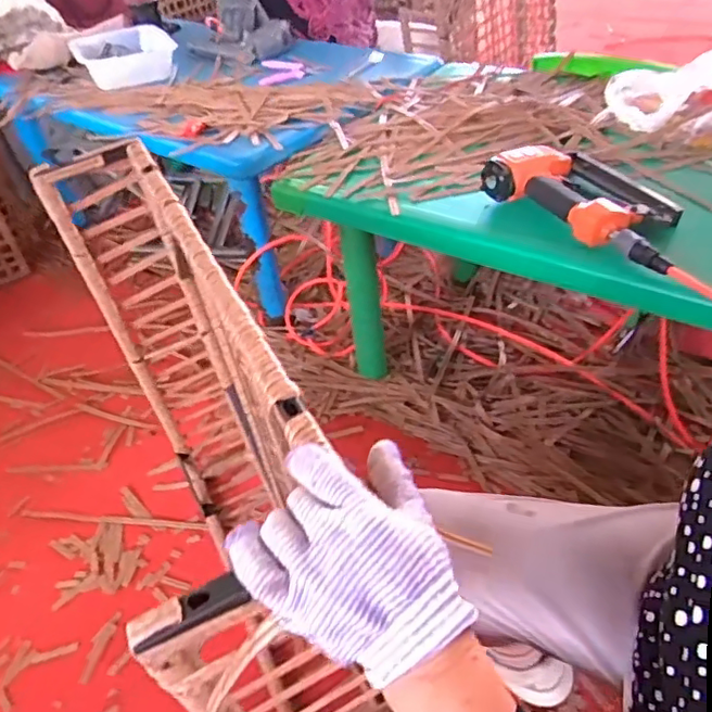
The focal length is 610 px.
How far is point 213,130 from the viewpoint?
1083mm

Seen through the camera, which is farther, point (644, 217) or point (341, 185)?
point (341, 185)

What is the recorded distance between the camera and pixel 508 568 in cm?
52.9

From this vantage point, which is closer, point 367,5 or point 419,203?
point 419,203

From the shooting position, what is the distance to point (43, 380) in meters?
1.41

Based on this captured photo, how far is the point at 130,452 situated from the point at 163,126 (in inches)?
24.95

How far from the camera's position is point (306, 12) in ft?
5.39

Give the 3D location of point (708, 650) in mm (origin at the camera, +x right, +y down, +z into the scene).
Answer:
(165, 138, 284)

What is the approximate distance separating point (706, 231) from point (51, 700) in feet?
3.53

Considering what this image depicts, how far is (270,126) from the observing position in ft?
3.54

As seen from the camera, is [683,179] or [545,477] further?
[545,477]

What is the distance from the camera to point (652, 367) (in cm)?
119.8

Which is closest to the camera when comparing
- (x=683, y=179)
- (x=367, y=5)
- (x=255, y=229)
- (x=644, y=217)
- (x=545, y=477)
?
(x=644, y=217)

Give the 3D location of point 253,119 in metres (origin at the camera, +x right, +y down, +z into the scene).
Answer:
(-0.185, -0.425, 1.096)

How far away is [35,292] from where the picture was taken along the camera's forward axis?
5.511ft

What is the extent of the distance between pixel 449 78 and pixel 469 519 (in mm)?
926

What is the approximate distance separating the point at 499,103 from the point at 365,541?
3.028ft

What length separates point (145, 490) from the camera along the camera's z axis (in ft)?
3.75

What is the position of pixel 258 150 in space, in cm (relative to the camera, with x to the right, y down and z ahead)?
(-16.3, -34.5, 101.9)

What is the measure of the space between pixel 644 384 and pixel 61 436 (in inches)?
46.59

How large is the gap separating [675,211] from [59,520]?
1.10 metres

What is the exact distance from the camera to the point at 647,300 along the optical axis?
2.265 feet

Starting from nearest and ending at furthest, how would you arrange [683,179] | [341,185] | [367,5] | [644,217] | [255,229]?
1. [644,217]
2. [683,179]
3. [341,185]
4. [255,229]
5. [367,5]
